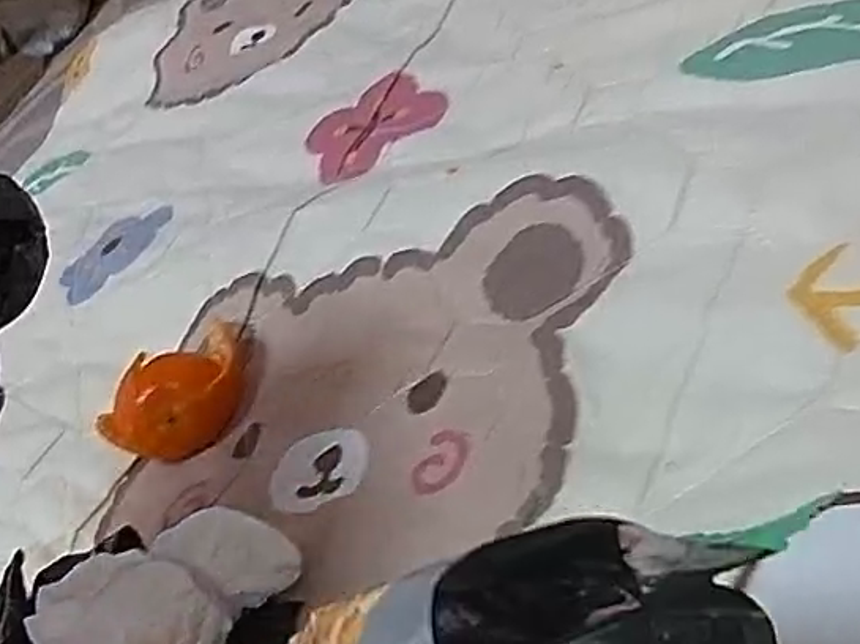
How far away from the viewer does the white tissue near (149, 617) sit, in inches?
11.2 inches

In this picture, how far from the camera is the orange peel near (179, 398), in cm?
38.5 centimetres

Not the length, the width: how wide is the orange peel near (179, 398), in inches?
1.8 inches

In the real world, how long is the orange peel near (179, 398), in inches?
2.7 inches

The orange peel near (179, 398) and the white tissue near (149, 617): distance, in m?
0.124 metres

